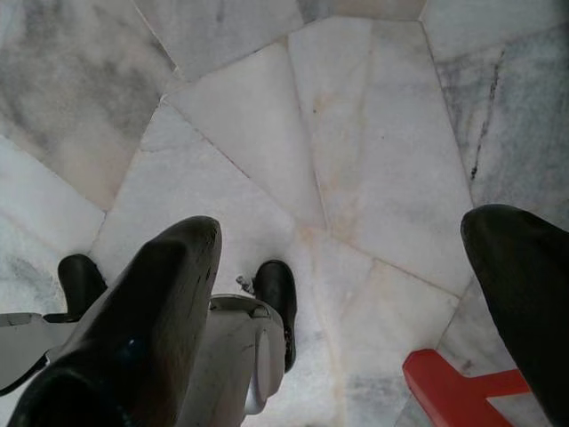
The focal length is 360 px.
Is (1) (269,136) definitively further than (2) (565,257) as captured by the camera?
Yes

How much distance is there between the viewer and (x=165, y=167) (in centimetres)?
65.0

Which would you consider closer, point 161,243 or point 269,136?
point 161,243

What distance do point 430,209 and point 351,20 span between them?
36.3 centimetres

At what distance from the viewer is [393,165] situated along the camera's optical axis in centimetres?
64.0

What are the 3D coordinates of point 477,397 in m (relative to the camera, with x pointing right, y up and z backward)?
(0.272, -0.268, -0.505)

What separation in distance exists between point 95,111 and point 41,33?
17.3cm

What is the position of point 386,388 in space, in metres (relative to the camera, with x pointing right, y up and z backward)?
(0.183, -0.329, -0.650)

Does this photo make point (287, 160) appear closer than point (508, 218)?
No

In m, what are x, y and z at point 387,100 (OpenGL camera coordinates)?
(0.180, 0.191, -0.636)

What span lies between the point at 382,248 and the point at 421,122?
235mm

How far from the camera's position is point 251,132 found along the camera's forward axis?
64.4 centimetres

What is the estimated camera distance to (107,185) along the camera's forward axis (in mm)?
655

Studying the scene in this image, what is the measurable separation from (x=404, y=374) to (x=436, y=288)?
164mm

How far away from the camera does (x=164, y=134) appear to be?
0.65 m

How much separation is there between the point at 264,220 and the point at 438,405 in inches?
15.54

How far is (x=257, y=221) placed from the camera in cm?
65.0

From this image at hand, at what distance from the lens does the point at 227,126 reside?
645 mm

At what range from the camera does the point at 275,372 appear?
333mm

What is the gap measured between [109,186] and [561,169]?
2.662 feet

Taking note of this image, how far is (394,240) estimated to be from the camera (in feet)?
2.10
